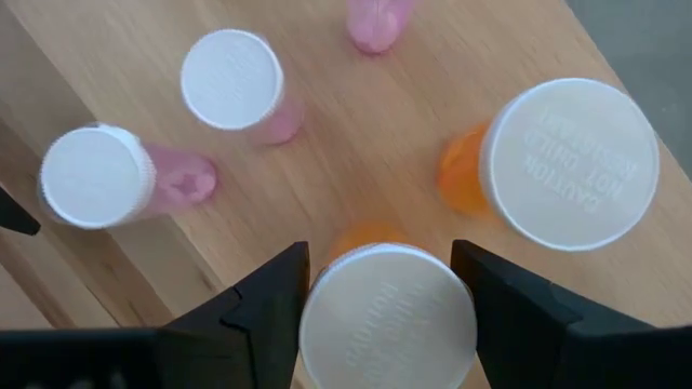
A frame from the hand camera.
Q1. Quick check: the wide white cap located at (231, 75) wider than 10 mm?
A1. yes

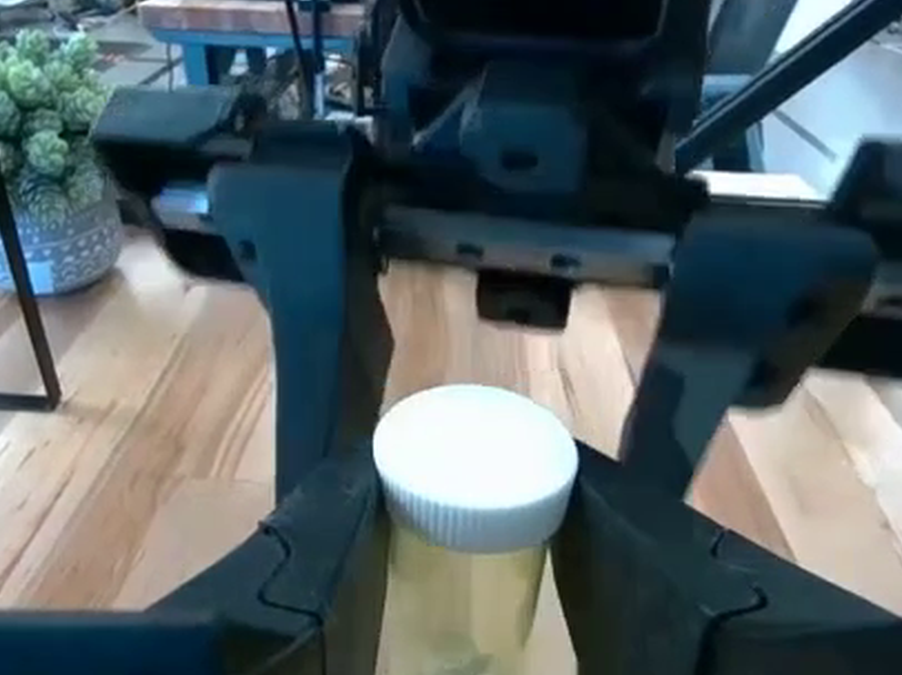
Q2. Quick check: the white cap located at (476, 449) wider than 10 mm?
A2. yes

